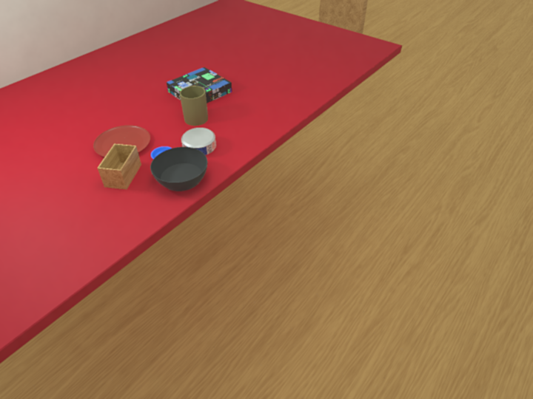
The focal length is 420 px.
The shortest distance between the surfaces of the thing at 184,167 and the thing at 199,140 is 2 cm.
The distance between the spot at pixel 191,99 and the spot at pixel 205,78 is 21 cm.
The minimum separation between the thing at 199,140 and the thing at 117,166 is 11 cm.
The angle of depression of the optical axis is 44°.
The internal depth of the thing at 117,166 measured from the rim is 6 cm.
